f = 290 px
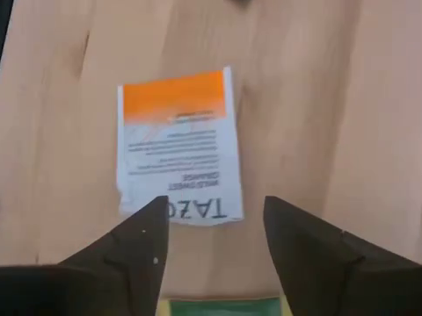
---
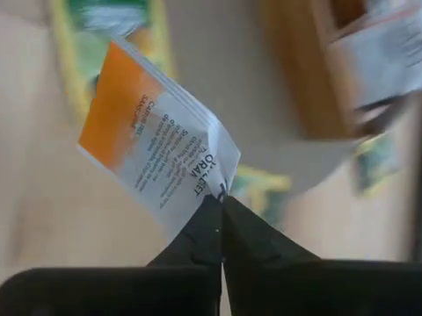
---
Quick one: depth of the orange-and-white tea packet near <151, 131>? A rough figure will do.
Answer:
4 in
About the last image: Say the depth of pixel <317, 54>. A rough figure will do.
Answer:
9 in
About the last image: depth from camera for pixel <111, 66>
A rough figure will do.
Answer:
4 in
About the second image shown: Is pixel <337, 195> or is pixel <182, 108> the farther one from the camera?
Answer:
Pixel <337, 195>
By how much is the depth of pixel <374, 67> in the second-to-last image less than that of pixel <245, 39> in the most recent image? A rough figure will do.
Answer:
4 in
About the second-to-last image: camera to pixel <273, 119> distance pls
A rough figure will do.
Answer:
6 in
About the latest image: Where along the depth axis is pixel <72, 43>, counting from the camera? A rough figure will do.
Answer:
6 in
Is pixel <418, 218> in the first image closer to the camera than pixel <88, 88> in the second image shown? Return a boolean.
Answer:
True
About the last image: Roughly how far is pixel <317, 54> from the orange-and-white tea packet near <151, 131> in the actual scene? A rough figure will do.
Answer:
7 in
